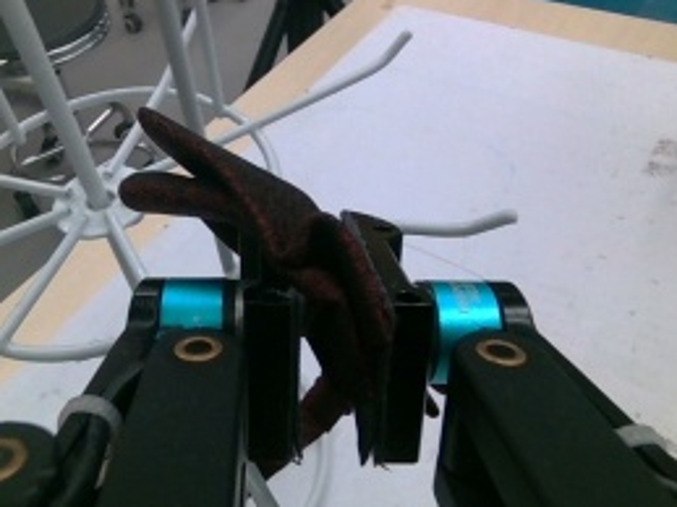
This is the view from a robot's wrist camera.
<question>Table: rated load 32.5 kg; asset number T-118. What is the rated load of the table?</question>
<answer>The rated load of the table is 32.5 kg.</answer>
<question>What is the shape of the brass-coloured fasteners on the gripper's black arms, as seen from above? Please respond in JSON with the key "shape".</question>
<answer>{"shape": "round"}</answer>
<question>distance from camera to the surface at x=241, y=11? Round it.</question>
<answer>199 centimetres</answer>
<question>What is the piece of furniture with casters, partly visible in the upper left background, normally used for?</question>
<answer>It is normally used for sitting on.</answer>
<question>Which is further into the scene, the spot at pixel x=296, y=244 or the surface at x=607, y=66?</question>
<answer>the surface at x=607, y=66</answer>
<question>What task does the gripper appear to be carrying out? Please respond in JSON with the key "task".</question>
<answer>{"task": "handling a dark glove at a white rack, apparently to hang it up or take it off"}</answer>
<question>As seen in the photo, which lies farther from the camera: the surface at x=134, y=43 or the surface at x=639, y=322?</question>
<answer>the surface at x=134, y=43</answer>
